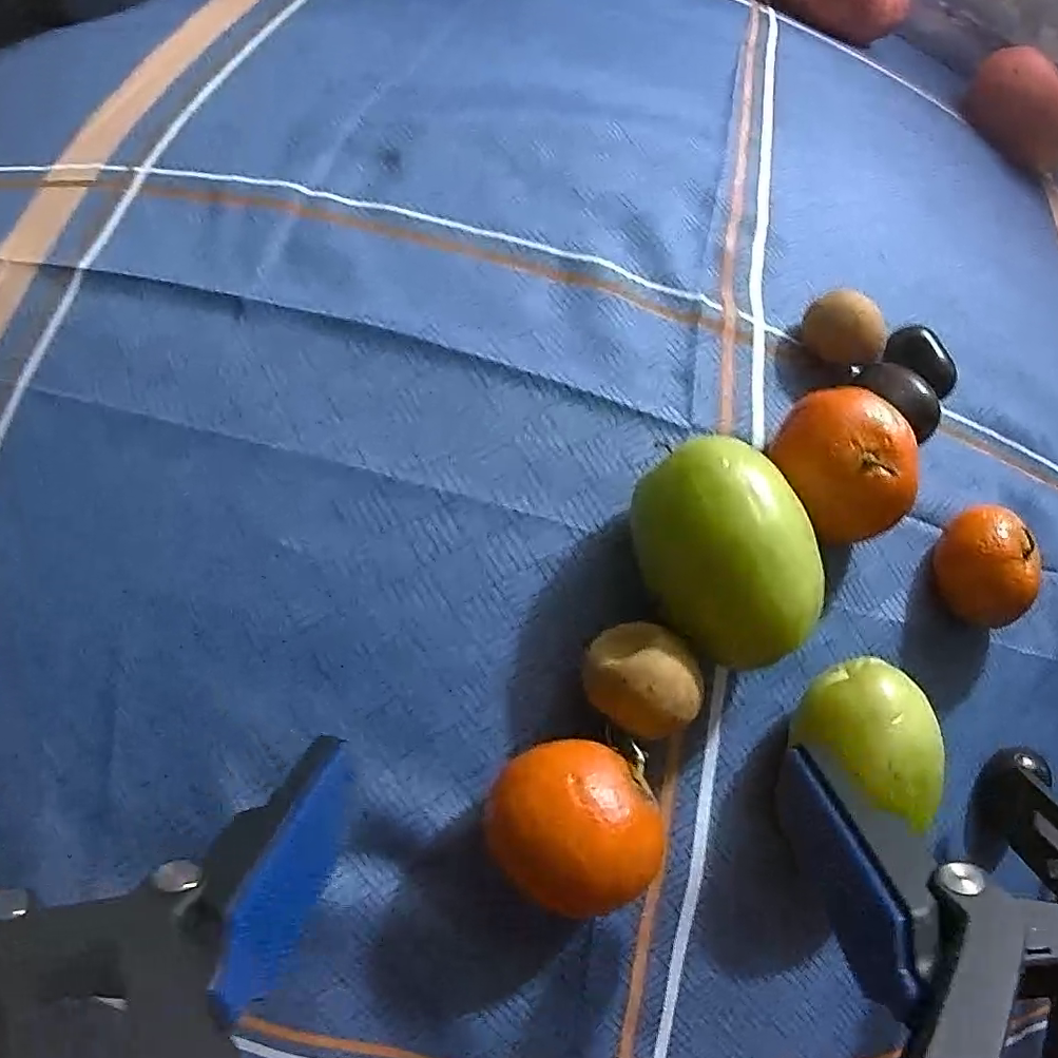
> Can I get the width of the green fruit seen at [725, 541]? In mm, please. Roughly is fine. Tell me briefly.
Probably around 36 millimetres.
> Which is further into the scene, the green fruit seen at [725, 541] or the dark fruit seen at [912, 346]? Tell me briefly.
The dark fruit, I'd say.
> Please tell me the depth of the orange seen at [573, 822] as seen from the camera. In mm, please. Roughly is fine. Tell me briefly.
Depth: 108 millimetres.
